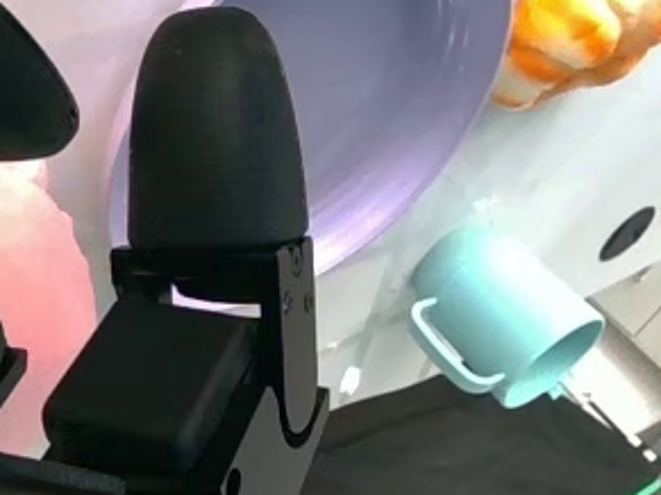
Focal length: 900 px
If you stretched a string from pixel [375, 110] straight to pixel [503, 35], how long would it be? No need to be exact.
6 cm

How far back from the lens is pixel [487, 291]? No need to be exact.
54 cm

Compute the norm of the vector from pixel [484, 450] to pixel [503, 180]. No need to be exact.
60 cm

